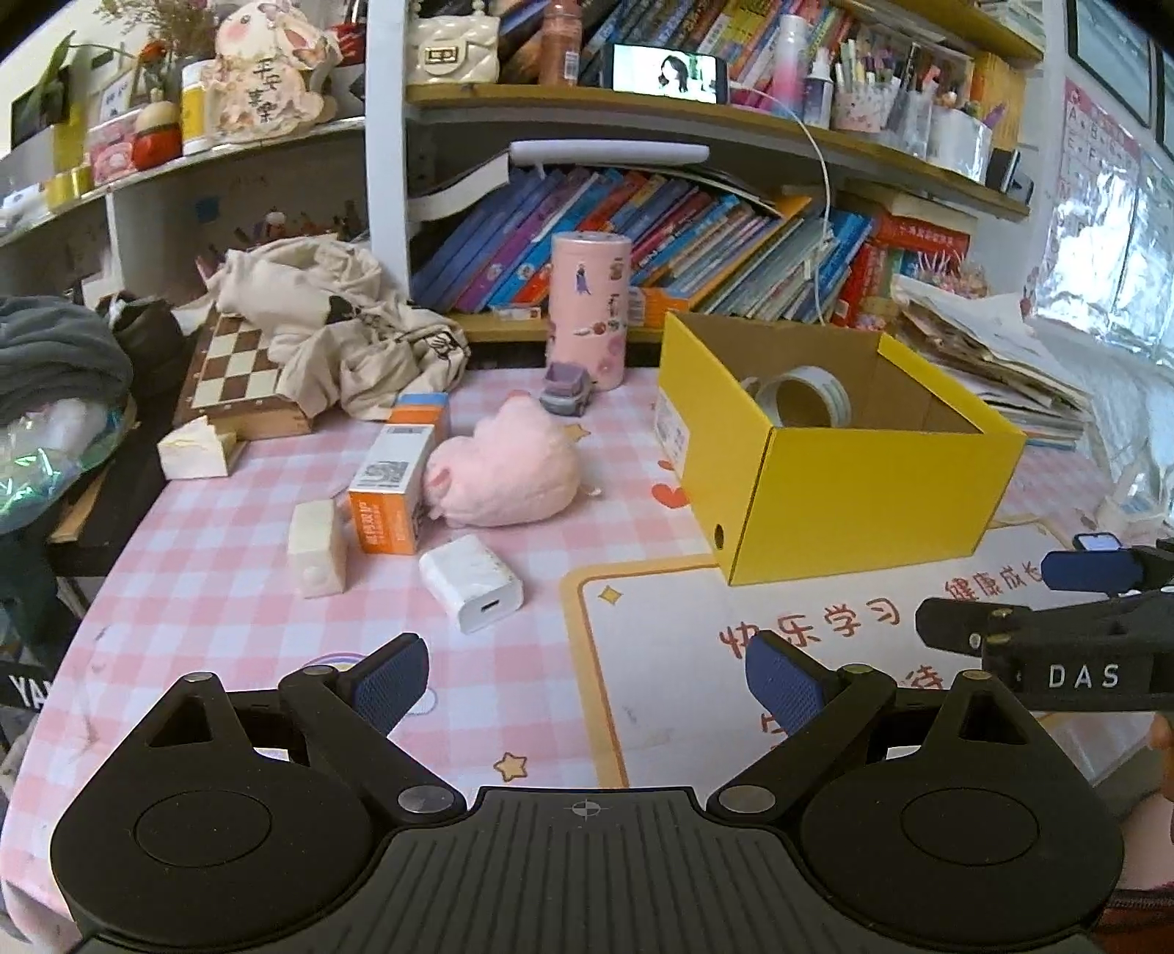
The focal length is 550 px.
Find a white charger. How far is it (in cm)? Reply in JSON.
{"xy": [470, 581], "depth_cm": 30.3}
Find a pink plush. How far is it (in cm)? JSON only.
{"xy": [515, 472], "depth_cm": 34.8}
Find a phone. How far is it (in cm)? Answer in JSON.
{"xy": [654, 71], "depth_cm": 48.4}
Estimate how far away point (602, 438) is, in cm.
49.5
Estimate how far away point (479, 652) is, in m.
0.30
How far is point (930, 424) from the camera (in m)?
0.42
